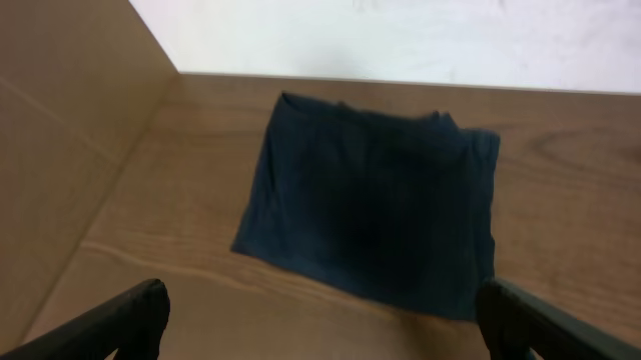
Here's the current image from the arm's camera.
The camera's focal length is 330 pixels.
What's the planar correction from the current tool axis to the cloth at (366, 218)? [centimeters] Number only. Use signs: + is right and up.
(5.0, -13.7)
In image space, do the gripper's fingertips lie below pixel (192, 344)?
no
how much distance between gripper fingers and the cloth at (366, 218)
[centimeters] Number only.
29.3
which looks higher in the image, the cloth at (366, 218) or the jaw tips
the cloth at (366, 218)
